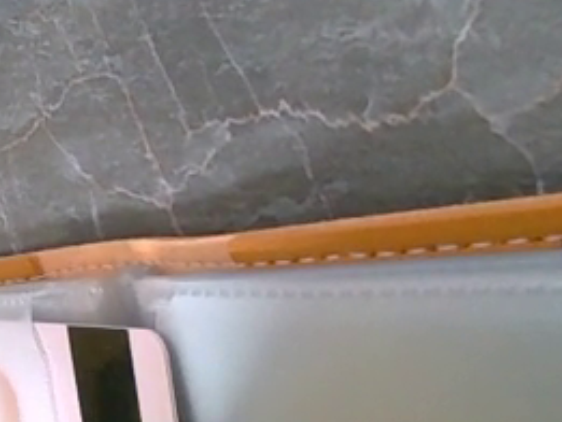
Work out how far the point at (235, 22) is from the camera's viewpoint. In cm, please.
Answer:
That's 9.2 cm.
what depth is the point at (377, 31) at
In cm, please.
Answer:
Roughly 8.3 cm from the viewpoint.
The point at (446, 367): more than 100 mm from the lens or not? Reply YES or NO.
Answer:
NO
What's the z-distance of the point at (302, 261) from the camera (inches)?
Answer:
Around 3.5 in.
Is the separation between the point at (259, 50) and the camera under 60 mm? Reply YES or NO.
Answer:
NO
